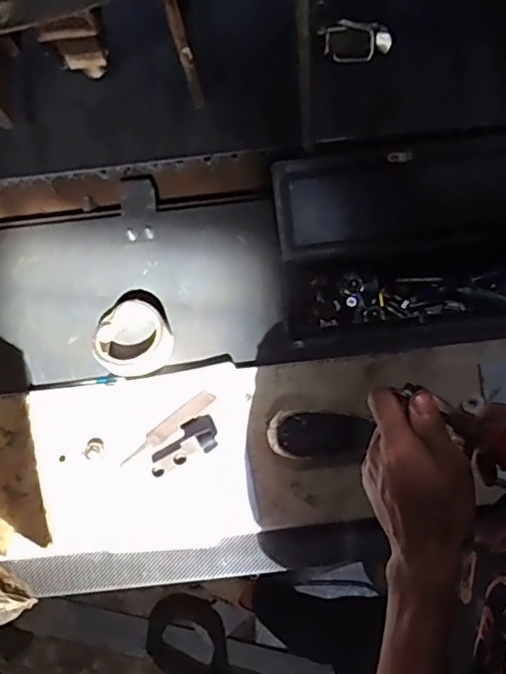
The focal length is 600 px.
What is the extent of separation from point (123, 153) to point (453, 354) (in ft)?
2.026

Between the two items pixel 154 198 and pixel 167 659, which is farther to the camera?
pixel 167 659

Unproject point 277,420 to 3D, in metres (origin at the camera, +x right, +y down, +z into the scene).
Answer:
(0.030, 0.101, 0.715)

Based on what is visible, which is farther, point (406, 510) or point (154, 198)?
point (154, 198)

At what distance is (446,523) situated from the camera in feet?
1.333

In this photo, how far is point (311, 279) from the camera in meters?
0.868

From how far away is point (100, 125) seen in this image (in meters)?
0.983

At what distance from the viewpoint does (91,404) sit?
0.787 metres

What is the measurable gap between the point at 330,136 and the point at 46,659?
1359mm

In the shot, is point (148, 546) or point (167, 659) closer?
point (148, 546)

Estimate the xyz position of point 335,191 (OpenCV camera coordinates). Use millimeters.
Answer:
(110, -188, 804)

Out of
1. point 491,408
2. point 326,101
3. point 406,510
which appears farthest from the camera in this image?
point 326,101

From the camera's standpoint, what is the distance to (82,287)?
86.5 cm

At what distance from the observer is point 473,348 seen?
758 millimetres

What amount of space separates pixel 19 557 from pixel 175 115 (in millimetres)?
670

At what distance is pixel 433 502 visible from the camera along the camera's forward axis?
0.410 meters

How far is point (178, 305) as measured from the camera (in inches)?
33.06

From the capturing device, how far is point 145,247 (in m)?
0.875

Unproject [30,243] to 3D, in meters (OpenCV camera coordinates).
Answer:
(-0.314, -0.129, 0.896)

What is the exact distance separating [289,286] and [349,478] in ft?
0.949

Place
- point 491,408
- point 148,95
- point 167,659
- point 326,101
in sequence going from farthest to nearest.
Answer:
1. point 167,659
2. point 148,95
3. point 326,101
4. point 491,408

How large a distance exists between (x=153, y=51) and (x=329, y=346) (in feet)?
1.548

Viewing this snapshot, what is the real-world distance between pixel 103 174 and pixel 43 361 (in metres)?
0.289
